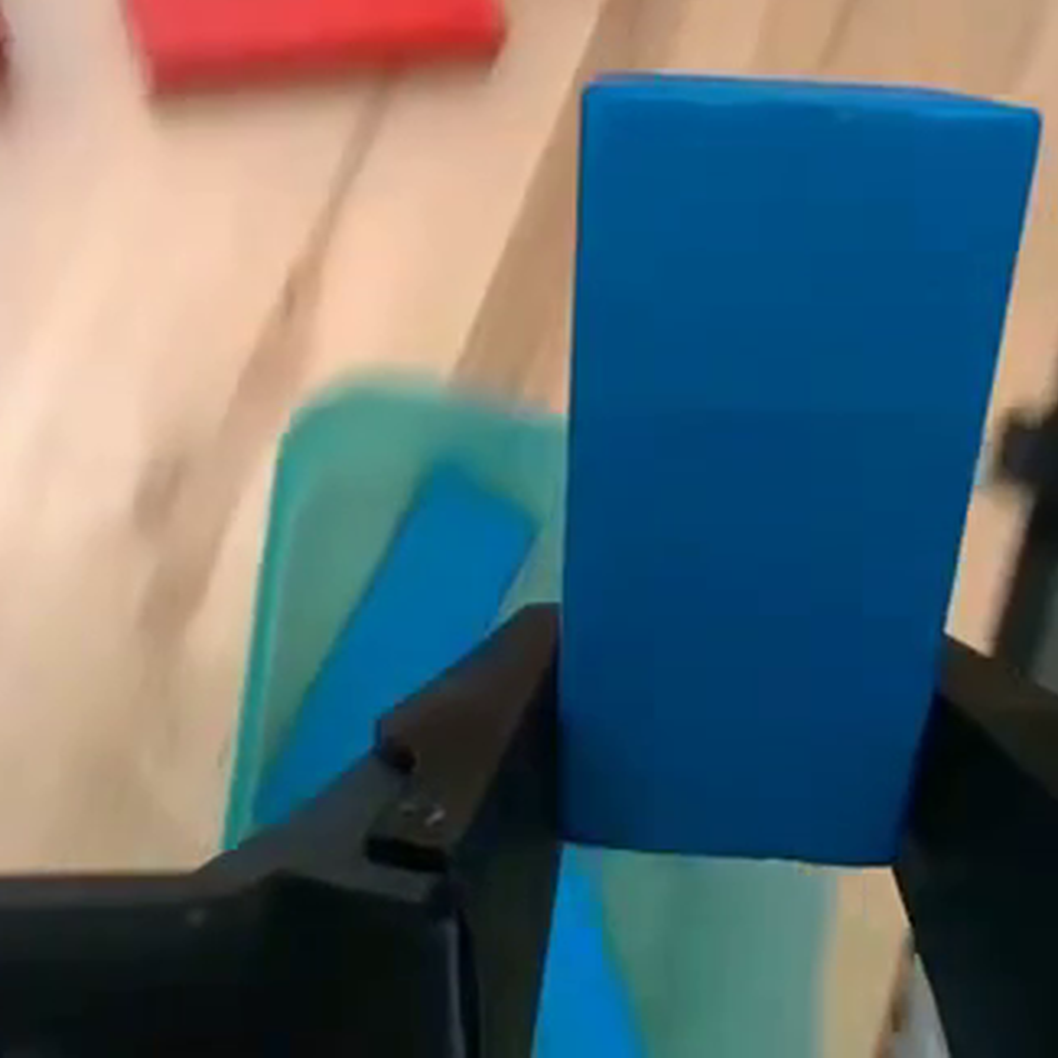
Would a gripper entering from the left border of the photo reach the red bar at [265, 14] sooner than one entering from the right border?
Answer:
yes
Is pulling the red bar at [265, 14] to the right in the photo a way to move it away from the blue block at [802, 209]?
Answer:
no
